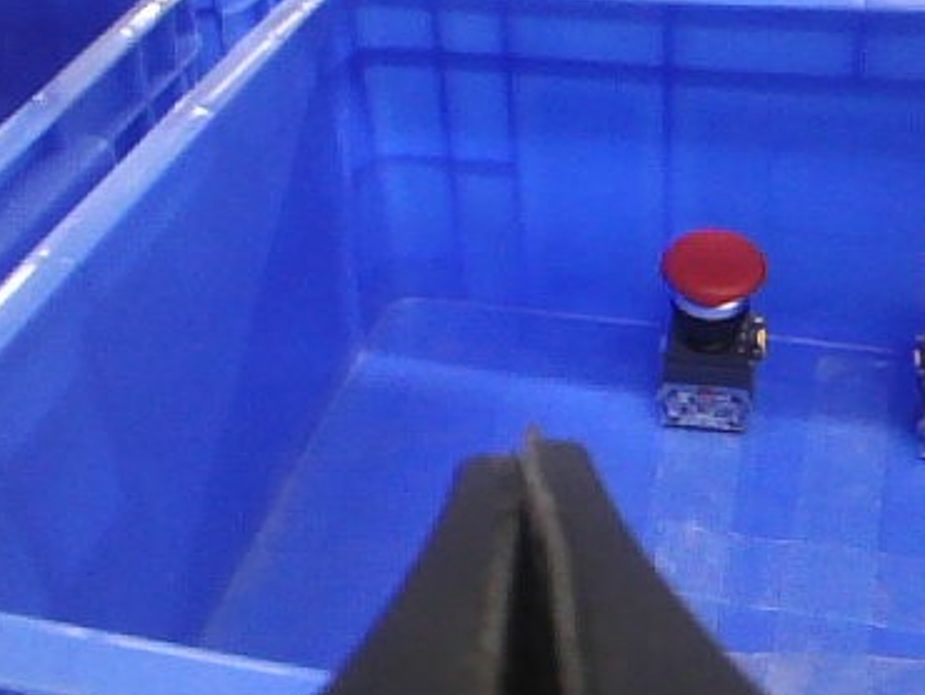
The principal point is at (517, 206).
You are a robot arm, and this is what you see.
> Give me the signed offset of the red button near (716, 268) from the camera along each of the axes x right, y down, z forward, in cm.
(6.9, 2.2, 42.3)
